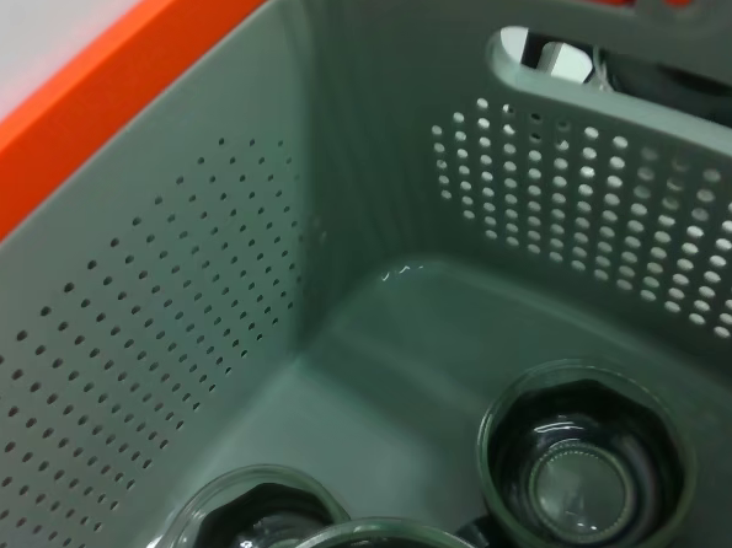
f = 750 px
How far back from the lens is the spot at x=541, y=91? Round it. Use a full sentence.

The distance between the lens and the spot at x=541, y=91 is 0.25 metres.

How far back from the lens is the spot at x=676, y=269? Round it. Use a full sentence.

The distance between the lens and the spot at x=676, y=269 is 0.28 metres.

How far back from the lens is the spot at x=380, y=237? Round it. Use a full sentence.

The distance between the lens and the spot at x=380, y=237 is 0.36 metres.

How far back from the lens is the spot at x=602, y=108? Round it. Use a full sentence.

The distance between the lens and the spot at x=602, y=108 is 0.24 metres.

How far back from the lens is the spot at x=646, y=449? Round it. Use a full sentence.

The distance between the lens and the spot at x=646, y=449 is 0.29 metres.

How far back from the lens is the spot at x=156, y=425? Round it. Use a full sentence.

The distance between the lens and the spot at x=156, y=425 is 0.30 metres.

